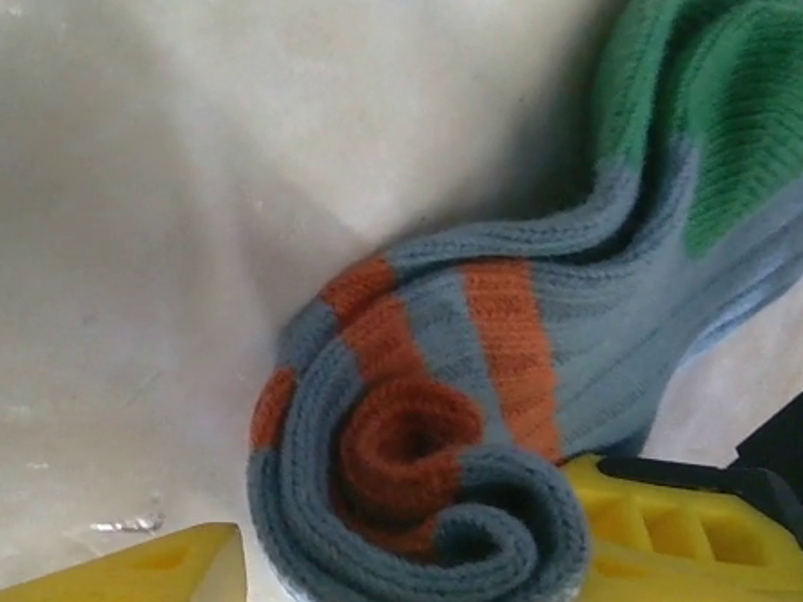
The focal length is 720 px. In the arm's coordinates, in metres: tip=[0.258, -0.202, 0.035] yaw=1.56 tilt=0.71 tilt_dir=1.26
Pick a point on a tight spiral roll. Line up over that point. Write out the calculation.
Tight spiral roll: pixel (423, 488)
Going straight down, the gripper lands at: (298, 464)
Gap right in the image ≈ 0.005 m
Gap up in the image ≈ 0.012 m (as if seen from straight overhead; perspective puts the point's pixel below the landing spot)
Image right, in the arm's axes = (cos(yaw), sin(yaw)) = (cos(1.56), sin(1.56)) = (0.011, 1.000)
Image up, in the arm's axes = (-sin(yaw), cos(yaw)) = (-1.000, 0.011)
Move = gap right × image right + gap up × image up = 0.005 × (0.011, 1.000) + 0.012 × (-1.000, 0.011) = (-0.012, 0.005) m
Target = tip + move = (0.258, -0.202) + (-0.012, 0.005) = (0.246, -0.197) m
Distance to move = √((-0.012)² + 0.005²) = 0.013 m
Lined up before the move (within 0.02 m)? 0.013 < 0.02, so yes
